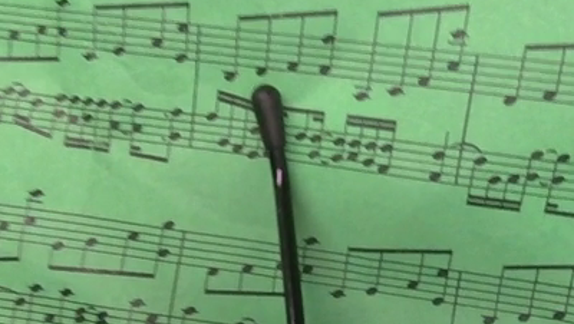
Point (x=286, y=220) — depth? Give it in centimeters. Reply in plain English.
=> In this image, the depth of point (x=286, y=220) is roughly 11 cm.
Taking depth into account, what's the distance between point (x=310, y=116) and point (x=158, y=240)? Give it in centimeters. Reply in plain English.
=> The estimated distance from point (x=158, y=240) to point (x=310, y=116) is 4 cm.
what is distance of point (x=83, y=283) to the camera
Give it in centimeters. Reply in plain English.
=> Along the camera's viewing axis, point (x=83, y=283) is 12 cm out.
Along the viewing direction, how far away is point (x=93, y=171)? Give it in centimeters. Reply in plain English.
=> From the viewpoint of this photo, point (x=93, y=171) is 12 cm away.
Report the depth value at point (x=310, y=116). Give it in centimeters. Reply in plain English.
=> From where the picture was taken, point (x=310, y=116) is about 11 cm away.
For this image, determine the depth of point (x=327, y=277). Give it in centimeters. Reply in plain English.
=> The scene depth at point (x=327, y=277) is 11 cm.
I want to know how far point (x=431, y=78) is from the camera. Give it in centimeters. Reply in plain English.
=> The distance between the lens and point (x=431, y=78) is 11 cm.
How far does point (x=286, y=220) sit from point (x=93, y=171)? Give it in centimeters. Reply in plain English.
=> Point (x=93, y=171) and point (x=286, y=220) are 4 cm apart.
